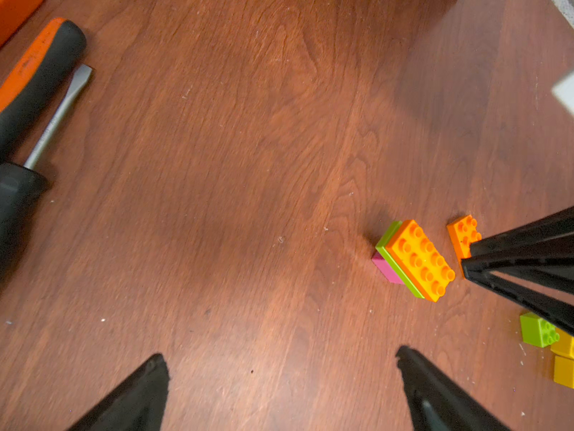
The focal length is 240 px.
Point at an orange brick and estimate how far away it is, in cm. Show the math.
Pixel: (410, 247)
Edge pixels: (397, 230), (445, 291)
Apparent size = sqrt((445 - 397)^2 + (291 - 230)^2) = 78 px
Physical size ≈ 6.7 cm
Distance = focal length * physical size / apparent size = 240 * 6.7 / 78 = 20.6 cm
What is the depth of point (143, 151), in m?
0.175
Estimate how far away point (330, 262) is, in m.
0.220
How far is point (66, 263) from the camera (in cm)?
15.5
